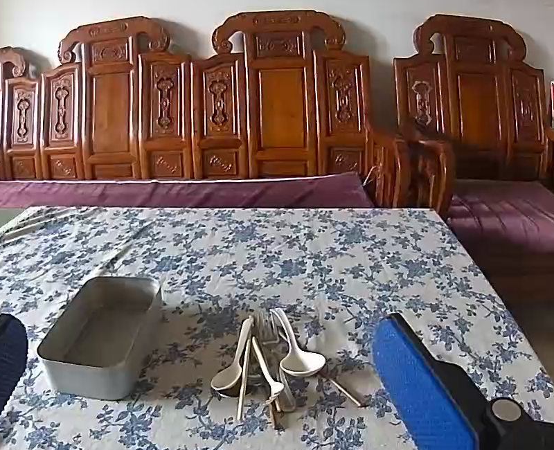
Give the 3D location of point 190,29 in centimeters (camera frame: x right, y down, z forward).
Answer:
(-33.0, -79.8, 158.4)

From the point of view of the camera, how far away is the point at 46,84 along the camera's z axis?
1.626 m

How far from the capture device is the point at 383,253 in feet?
2.658

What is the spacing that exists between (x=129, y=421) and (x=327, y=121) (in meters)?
1.369

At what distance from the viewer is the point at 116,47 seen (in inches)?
61.98

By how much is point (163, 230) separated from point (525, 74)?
157.5 centimetres

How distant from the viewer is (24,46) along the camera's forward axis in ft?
5.294

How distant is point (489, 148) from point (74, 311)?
5.222ft

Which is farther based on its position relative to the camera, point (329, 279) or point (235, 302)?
point (329, 279)

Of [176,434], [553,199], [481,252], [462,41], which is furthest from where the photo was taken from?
[462,41]

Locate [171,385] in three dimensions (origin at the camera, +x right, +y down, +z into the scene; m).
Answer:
(-0.123, 0.199, 0.485)

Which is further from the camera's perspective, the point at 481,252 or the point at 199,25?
the point at 199,25

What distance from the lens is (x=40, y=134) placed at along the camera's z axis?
1663mm

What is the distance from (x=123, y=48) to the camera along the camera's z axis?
1575 millimetres

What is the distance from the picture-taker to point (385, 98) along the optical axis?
5.368 feet

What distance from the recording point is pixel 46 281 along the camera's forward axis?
0.694 m

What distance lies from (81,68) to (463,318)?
1706 millimetres

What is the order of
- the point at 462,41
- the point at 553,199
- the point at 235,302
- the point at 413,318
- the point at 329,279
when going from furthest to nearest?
the point at 462,41
the point at 553,199
the point at 329,279
the point at 235,302
the point at 413,318

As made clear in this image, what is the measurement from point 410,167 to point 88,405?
2.972ft

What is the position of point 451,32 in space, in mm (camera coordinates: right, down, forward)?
(730, -745, 1489)

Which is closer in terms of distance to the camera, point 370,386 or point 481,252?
point 370,386

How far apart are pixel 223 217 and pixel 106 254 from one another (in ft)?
0.951

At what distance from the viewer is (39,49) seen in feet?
5.318
